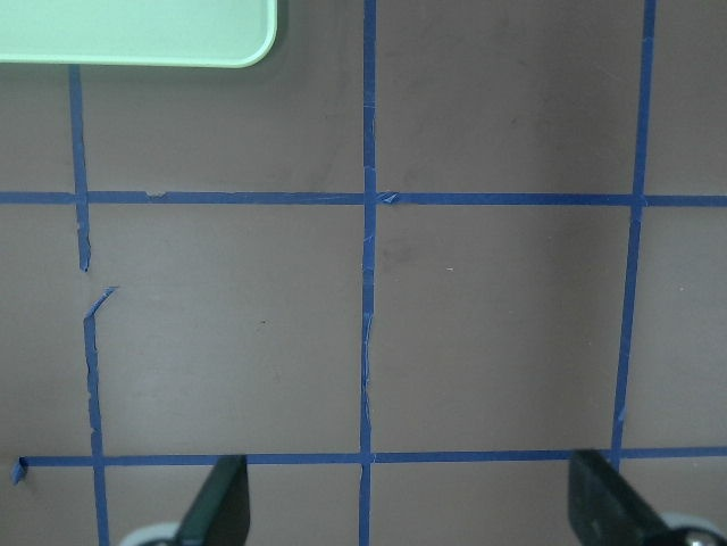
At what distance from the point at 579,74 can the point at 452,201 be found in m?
0.153

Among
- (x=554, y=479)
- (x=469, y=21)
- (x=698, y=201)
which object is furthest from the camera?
(x=554, y=479)

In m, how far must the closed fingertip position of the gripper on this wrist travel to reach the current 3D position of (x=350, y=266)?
0.314

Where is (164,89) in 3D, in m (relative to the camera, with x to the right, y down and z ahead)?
(-0.167, -0.154, 0.438)

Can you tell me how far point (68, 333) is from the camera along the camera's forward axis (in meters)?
0.463

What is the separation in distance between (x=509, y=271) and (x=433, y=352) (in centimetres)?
10.0

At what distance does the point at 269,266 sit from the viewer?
463 millimetres

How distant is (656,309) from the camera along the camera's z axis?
1.594 feet

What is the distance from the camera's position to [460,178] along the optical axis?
46.0 cm

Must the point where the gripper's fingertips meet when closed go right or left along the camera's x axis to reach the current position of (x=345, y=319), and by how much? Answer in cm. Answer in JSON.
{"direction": "left", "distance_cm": 2.9}

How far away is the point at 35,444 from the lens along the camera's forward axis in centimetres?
47.5

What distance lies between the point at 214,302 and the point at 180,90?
18.1cm

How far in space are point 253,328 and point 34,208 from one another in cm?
21.1

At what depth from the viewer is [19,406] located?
1.542 feet

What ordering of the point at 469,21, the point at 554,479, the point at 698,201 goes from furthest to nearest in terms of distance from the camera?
1. the point at 554,479
2. the point at 698,201
3. the point at 469,21

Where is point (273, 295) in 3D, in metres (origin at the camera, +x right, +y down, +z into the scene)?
(-0.081, 0.018, 0.467)

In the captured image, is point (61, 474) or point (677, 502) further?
point (677, 502)

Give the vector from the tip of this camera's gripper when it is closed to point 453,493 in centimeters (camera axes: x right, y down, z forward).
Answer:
(7.2, 15.0, 34.2)

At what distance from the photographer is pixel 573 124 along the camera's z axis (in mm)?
458

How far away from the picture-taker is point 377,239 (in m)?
0.465

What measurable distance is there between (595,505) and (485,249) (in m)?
0.355

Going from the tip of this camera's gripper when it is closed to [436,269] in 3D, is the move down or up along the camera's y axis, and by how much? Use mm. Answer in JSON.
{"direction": "up", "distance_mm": 63}

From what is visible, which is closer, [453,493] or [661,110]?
[661,110]

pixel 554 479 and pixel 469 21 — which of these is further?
pixel 554 479

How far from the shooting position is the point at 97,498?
19.11 inches

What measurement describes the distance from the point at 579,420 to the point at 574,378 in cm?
4.2

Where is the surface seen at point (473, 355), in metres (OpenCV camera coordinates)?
(0.099, 0.074, 0.484)
